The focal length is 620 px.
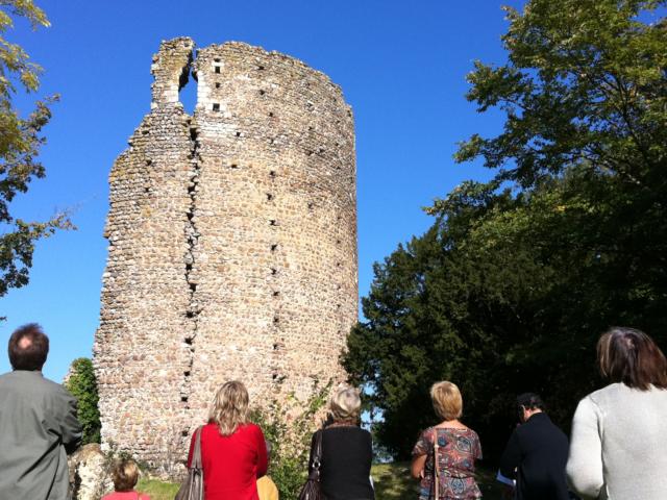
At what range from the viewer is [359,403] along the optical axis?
4.99m

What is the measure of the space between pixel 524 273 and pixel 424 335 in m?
3.49

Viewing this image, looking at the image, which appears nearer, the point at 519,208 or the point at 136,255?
the point at 519,208

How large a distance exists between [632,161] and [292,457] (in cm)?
770

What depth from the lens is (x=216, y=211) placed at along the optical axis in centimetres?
1623

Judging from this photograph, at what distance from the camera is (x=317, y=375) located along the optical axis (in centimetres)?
1680

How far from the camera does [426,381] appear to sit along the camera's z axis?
1747 centimetres

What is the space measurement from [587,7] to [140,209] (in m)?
11.3

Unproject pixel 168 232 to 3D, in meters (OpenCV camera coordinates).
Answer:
(-4.22, -0.44, 15.85)

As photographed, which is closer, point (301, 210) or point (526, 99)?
point (526, 99)

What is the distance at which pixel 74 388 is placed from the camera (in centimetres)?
1897

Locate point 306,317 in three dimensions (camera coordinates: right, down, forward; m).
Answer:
(-0.73, 1.85, 17.02)

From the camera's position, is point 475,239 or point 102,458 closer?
point 102,458

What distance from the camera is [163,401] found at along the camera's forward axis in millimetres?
14703

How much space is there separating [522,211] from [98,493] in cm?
865

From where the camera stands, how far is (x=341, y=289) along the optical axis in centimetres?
1856

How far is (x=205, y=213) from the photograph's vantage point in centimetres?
1617

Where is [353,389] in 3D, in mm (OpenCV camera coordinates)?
(158, 1084, 4832)

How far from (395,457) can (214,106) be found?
11885 millimetres

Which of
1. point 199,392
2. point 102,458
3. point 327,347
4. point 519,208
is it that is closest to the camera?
point 102,458

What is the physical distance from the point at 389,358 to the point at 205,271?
6.52m

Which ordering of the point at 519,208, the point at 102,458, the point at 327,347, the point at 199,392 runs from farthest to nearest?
the point at 327,347
the point at 199,392
the point at 519,208
the point at 102,458

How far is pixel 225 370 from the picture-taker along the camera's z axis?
15312 mm
